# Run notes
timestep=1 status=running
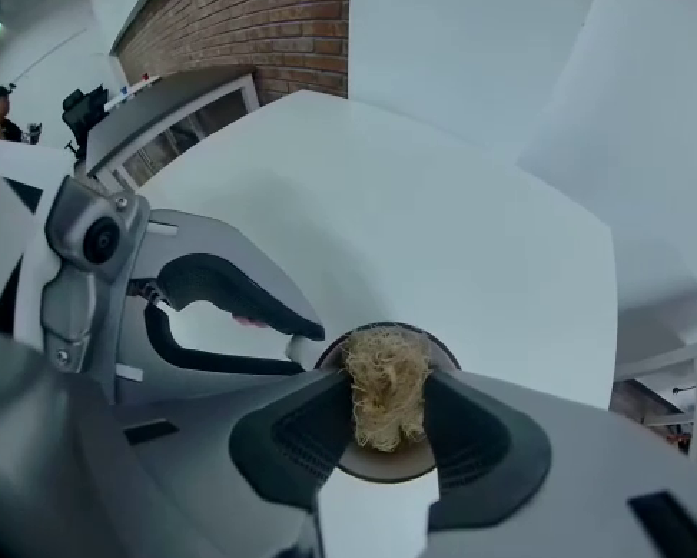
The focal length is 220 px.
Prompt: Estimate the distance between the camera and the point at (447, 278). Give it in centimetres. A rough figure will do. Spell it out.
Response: twenty-two centimetres

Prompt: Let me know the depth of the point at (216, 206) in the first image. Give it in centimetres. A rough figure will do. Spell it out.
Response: thirty centimetres

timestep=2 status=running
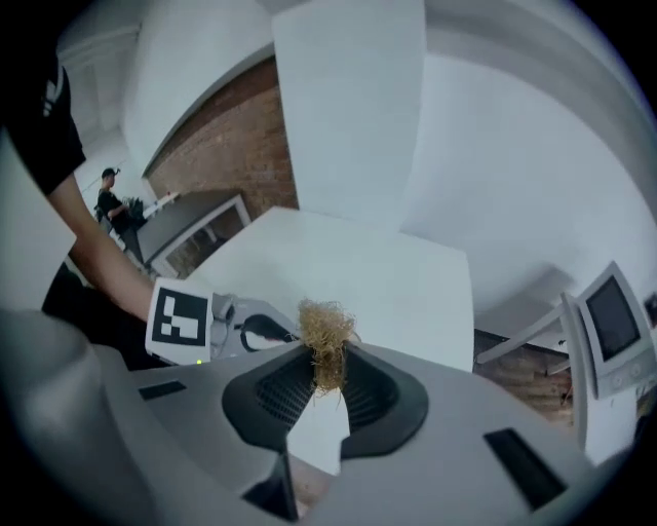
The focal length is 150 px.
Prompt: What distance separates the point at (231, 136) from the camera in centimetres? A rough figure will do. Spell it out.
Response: seventy-one centimetres

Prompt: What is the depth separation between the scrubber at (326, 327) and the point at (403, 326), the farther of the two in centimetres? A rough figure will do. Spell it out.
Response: eighteen centimetres

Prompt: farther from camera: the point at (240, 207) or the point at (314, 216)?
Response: the point at (240, 207)

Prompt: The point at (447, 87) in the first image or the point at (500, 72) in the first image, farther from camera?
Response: the point at (447, 87) in the first image

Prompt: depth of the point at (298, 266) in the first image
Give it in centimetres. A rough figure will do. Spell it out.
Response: twenty-four centimetres

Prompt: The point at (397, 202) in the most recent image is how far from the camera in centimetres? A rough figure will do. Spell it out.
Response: forty-four centimetres

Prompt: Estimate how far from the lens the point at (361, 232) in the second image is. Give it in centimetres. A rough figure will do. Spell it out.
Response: fifty centimetres

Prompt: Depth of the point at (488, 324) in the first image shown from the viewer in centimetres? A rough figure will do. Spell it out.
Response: nineteen centimetres

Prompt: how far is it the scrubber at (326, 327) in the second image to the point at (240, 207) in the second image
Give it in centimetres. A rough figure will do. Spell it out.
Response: one hundred twenty-seven centimetres

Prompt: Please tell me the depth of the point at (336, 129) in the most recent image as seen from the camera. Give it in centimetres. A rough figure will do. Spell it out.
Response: thirty-six centimetres

